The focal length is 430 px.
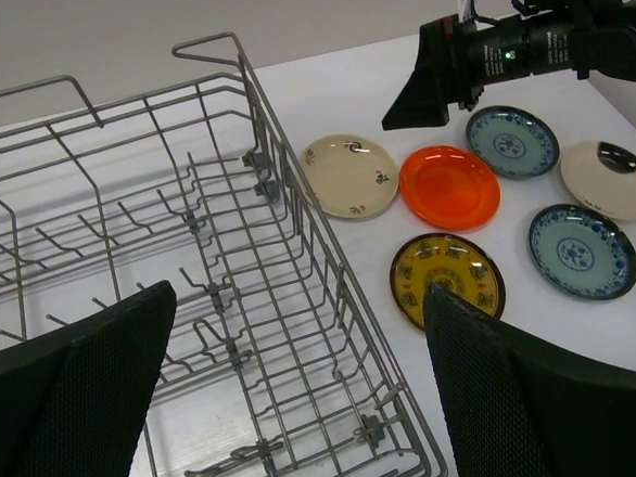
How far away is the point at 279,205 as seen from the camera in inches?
24.04

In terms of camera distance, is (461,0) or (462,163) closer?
(461,0)

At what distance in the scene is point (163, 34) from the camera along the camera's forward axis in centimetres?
62.6

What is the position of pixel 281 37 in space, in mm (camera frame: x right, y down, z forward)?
(-61, -338, 712)

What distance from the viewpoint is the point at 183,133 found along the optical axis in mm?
663

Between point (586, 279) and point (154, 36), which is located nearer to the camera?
point (586, 279)

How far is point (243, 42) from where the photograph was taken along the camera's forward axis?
69.3 cm

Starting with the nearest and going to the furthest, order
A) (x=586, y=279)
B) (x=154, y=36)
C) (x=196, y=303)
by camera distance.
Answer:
(x=196, y=303) → (x=586, y=279) → (x=154, y=36)

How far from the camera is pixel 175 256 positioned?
22.04 inches

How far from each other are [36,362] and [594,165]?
0.794 meters

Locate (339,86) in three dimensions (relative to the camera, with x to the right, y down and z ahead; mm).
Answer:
(36, -264, 737)

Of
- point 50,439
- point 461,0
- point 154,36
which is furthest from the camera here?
point 154,36

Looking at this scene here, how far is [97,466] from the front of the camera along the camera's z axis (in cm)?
9.4

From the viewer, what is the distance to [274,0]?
2.137 feet

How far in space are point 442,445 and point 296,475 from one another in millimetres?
164

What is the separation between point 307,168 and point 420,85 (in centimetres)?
24.3

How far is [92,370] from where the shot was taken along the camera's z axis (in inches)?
3.62

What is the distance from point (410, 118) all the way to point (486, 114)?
0.314m

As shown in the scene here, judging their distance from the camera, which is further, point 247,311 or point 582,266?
point 582,266

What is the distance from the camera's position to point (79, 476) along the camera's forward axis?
8.7 cm

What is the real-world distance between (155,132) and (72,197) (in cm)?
16.2

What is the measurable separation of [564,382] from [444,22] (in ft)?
1.404

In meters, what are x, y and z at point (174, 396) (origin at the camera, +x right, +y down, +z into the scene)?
(-0.161, 0.177, 0.474)
